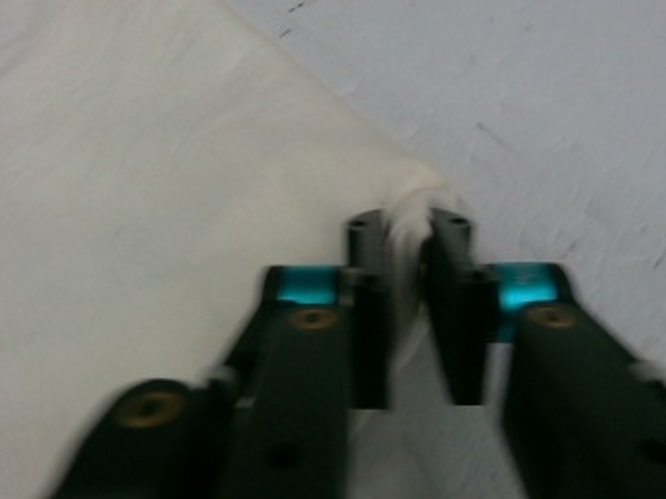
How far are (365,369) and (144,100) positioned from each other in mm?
140

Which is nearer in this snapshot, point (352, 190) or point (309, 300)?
point (309, 300)

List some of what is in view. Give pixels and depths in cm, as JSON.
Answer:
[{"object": "cloth", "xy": [130, 188], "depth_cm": 15.4}]

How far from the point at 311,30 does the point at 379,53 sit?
30 millimetres

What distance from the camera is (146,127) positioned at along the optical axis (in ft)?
0.544

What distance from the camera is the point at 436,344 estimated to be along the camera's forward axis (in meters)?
0.093

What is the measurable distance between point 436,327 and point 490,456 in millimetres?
32

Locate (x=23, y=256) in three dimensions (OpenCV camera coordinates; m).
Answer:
(-0.097, 0.002, 0.148)

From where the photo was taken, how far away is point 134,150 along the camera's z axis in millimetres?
163

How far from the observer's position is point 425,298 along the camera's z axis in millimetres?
99

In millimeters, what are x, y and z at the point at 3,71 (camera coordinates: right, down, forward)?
(-138, -75, 198)

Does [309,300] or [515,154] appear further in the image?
[515,154]

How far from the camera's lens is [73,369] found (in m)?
0.120

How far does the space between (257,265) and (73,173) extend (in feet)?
0.285

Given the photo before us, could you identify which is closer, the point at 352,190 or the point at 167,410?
the point at 167,410

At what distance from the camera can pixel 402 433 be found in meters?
0.101

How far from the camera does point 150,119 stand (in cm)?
16.7

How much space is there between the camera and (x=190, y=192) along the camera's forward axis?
0.145m
